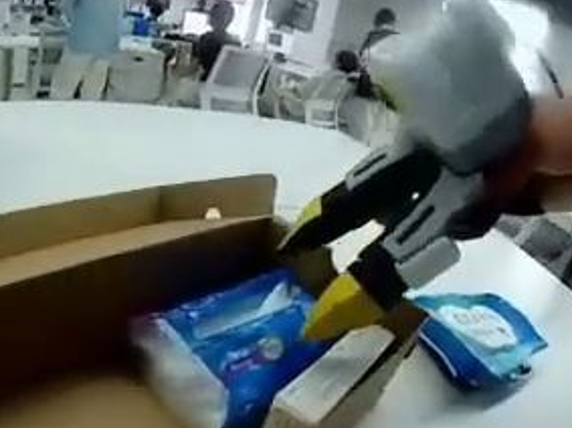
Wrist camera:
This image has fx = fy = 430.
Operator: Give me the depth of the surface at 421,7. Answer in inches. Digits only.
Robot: 184.2
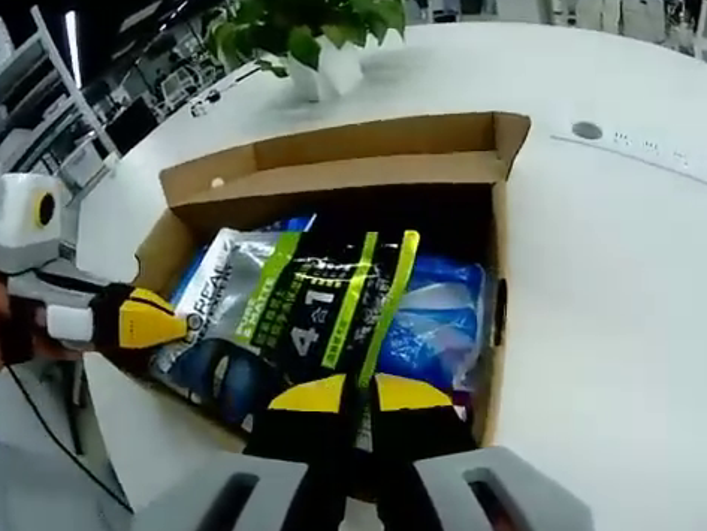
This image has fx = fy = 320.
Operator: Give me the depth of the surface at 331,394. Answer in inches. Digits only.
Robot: 3.9
